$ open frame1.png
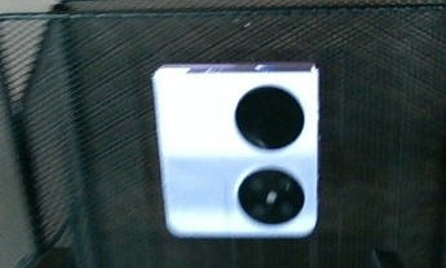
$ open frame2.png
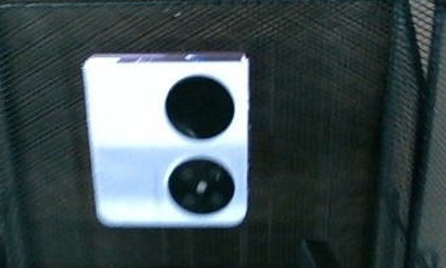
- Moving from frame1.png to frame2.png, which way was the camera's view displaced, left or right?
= right
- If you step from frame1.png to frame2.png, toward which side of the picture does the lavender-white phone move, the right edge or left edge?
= left edge
